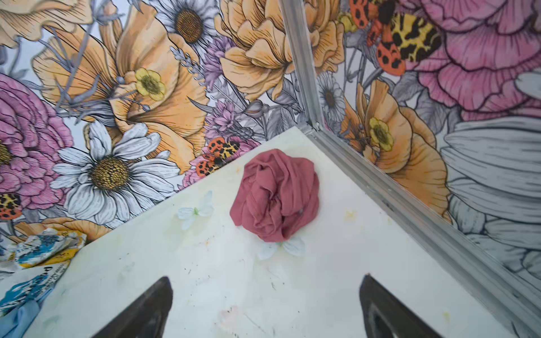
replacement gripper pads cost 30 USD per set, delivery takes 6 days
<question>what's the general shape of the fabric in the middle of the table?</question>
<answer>an irregular crumpled bundle</answer>
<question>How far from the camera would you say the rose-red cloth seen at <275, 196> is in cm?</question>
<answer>Approximately 34 cm.</answer>
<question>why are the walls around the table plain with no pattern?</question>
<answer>They aren't plain, they're covered in a large floral print.</answer>
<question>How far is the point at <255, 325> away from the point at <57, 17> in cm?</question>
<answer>Approximately 58 cm.</answer>
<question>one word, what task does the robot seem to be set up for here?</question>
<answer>folding</answer>
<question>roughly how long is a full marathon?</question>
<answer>A marathon is about 42.2 km long.</answer>
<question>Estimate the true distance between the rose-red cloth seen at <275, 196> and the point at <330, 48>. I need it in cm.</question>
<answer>Approximately 30 cm.</answer>
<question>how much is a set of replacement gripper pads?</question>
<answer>A set costs 30 USD.</answer>
